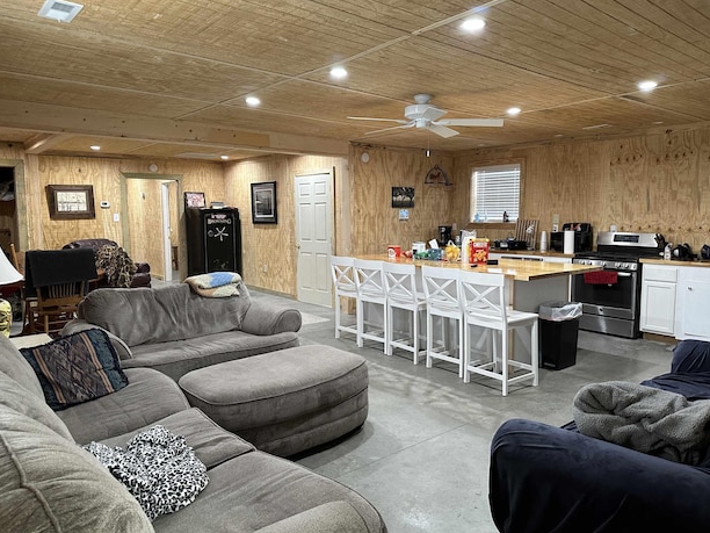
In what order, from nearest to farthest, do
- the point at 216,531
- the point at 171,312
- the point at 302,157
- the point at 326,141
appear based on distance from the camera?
1. the point at 216,531
2. the point at 171,312
3. the point at 326,141
4. the point at 302,157

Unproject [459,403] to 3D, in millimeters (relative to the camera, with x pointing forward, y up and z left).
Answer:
(3906, -1021, -783)

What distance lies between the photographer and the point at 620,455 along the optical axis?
1647 mm

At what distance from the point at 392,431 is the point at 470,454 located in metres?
0.54

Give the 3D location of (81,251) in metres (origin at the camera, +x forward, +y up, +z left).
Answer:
(5.55, 0.16, 2.88)

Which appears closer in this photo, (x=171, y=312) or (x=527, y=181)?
(x=171, y=312)

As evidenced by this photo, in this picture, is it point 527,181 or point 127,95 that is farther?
point 527,181

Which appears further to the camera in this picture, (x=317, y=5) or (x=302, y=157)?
(x=302, y=157)

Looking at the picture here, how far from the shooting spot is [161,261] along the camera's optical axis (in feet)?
35.0

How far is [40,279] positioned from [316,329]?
9.74ft

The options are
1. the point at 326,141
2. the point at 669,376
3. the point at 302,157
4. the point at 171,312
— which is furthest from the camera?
the point at 302,157

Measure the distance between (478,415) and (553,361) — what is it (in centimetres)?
138

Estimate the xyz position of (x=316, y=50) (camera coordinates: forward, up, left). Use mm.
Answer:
(3070, 1261, 227)

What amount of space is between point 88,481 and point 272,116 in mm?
4663

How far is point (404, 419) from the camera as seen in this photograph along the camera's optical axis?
361 centimetres

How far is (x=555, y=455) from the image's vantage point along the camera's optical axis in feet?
5.63

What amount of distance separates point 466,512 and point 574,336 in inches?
110

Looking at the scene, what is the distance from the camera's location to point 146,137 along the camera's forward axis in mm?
5349

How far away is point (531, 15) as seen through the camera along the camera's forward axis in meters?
2.54

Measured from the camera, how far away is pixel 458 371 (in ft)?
15.3

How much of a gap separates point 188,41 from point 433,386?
305cm

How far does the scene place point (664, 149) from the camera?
5939mm

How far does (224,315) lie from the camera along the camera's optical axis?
4373 millimetres
